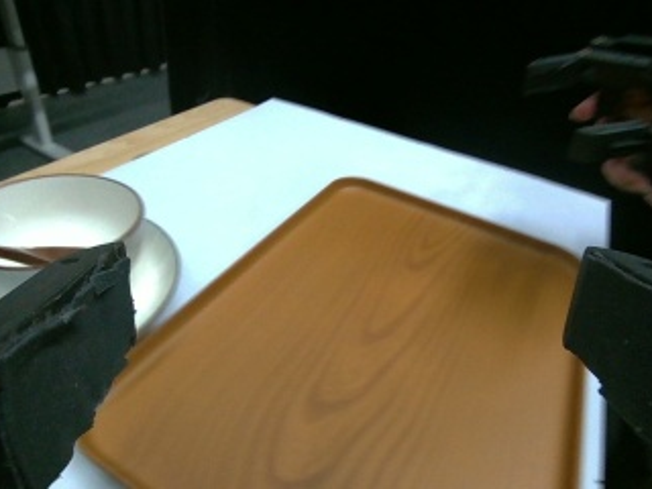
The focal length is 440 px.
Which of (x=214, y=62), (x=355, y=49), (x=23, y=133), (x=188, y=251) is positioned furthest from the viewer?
(x=23, y=133)

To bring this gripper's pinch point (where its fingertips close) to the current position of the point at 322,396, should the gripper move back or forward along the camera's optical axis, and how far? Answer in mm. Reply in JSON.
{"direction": "forward", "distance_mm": 168}

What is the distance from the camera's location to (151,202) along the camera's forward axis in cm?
44.0

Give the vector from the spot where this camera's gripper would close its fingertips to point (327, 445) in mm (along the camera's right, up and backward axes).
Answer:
(-5, -109, -142)

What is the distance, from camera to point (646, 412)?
75mm

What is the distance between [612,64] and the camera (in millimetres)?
337

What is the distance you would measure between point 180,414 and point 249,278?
0.130 m

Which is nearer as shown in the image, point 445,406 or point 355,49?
point 445,406

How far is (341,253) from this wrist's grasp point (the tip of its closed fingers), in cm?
29.2

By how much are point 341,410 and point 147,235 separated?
8.10 inches

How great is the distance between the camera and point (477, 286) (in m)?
0.392

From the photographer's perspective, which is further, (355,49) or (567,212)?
(355,49)

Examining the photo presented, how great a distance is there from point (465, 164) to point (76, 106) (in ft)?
7.096

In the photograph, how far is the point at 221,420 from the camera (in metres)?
0.259

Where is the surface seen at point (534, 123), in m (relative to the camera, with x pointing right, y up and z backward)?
(0.469, 0.273, -1.013)

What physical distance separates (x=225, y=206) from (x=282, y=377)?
0.217 m

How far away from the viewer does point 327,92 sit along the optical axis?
1359mm

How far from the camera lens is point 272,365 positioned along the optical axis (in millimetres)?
296

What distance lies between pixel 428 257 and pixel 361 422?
7.48 inches

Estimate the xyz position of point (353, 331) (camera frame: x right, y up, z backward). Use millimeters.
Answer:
(20, -64, -330)

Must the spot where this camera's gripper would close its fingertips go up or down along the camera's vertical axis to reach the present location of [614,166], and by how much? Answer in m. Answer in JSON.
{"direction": "up", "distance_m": 0.069}

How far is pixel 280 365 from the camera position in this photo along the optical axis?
11.69 inches

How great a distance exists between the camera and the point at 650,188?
1.167 ft

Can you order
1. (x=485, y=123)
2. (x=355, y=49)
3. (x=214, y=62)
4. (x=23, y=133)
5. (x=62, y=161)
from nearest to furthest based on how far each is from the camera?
(x=62, y=161) < (x=485, y=123) < (x=355, y=49) < (x=214, y=62) < (x=23, y=133)

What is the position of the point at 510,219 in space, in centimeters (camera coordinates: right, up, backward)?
(20.3, 2.8, -49.6)

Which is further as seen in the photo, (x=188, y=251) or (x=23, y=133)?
(x=23, y=133)

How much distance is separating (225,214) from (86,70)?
2.318 m
